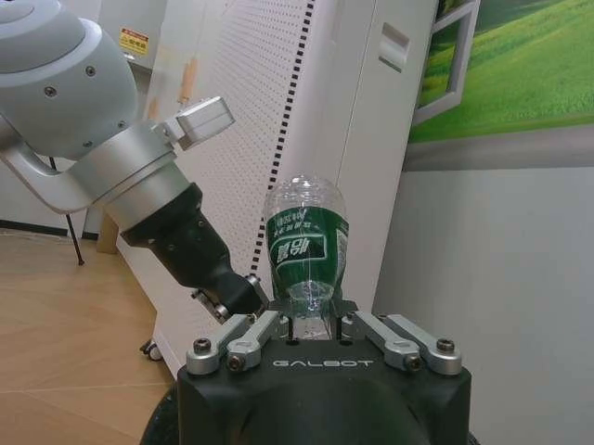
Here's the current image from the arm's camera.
Operator: How far does the camera sit from the spot at (487, 222)?
(a) 144.2 cm
(b) 421.3 cm
(c) 246.5 cm
(d) 84.3 cm
Robot: d
Operator: distance camera the spot at (26, 219)
(a) 278.5 cm
(b) 134.0 cm
Robot: a
Operator: Quick sanity check: the spot at (539, 280) more than 100 cm out from the camera?
(a) Yes
(b) No
Robot: b
Operator: Which is farther away in this picture, the spot at (440, 307) or the spot at (200, 47)?
(a) the spot at (440, 307)
(b) the spot at (200, 47)
Robot: b
Operator: What's the range from the camera to the spot at (238, 87)?
(a) 133.6 cm
(b) 50.3 cm
(c) 217.8 cm
(d) 82.0 cm
Robot: d
Operator: dist the spot at (487, 222) to the spot at (26, 219)?
(a) 216.2 cm
(b) 147.1 cm
(c) 467.5 cm
(d) 317.9 cm
Robot: d
Operator: How far from the camera would you say the spot at (109, 58) is?
(a) 13.5 cm
(b) 23.2 cm
Robot: b
Operator: How far is it from the spot at (109, 58) over to the spot at (200, 47)?
(a) 128.8 cm
(b) 86.0 cm
Robot: a
